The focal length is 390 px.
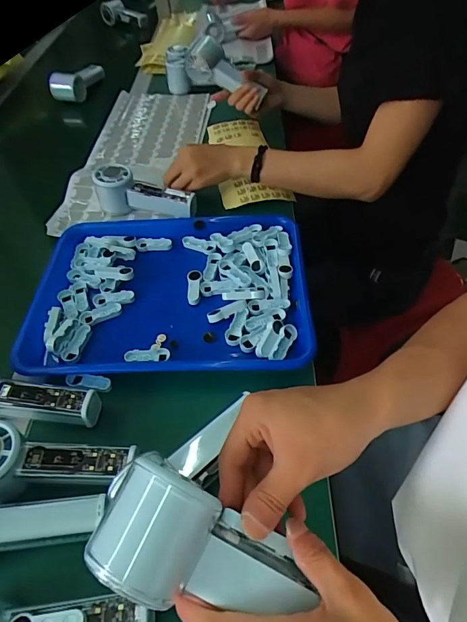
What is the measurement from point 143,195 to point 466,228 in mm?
1526

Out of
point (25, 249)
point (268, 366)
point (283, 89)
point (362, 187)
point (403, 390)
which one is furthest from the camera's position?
point (25, 249)

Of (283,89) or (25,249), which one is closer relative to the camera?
(283,89)

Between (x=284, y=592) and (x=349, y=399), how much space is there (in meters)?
0.114

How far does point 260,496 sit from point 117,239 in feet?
1.359

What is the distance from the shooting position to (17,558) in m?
0.332

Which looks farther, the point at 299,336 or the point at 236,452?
the point at 299,336

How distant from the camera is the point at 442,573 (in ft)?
0.909

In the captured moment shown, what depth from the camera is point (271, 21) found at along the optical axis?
910 millimetres

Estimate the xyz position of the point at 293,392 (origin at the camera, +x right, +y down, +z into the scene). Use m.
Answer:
(0.039, 0.053, 0.256)

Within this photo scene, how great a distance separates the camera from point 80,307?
0.483 m

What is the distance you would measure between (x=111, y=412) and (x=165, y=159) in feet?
1.459

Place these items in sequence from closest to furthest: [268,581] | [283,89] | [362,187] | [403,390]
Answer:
[268,581] < [403,390] < [362,187] < [283,89]

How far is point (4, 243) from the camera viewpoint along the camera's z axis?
1.020 m

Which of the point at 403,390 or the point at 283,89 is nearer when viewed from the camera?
the point at 403,390

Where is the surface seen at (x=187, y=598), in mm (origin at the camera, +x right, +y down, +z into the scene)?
(-25, 155, 212)

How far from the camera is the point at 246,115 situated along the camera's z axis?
0.712 meters

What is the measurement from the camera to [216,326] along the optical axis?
0.461m

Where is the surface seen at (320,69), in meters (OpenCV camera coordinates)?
(0.220, -0.614, 1.000)

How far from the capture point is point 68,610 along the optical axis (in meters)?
0.272

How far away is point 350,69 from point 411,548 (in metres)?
0.653

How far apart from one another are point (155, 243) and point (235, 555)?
0.412 meters

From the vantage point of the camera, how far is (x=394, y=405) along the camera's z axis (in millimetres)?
248
